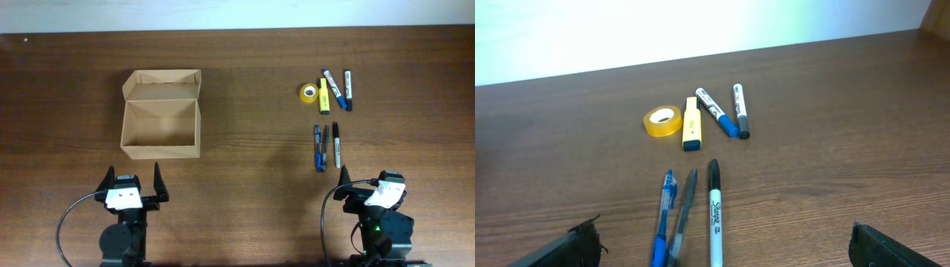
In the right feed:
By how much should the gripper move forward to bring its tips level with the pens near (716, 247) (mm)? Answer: 103 millimetres
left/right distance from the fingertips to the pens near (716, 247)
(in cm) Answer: left: 1.1 centimetres
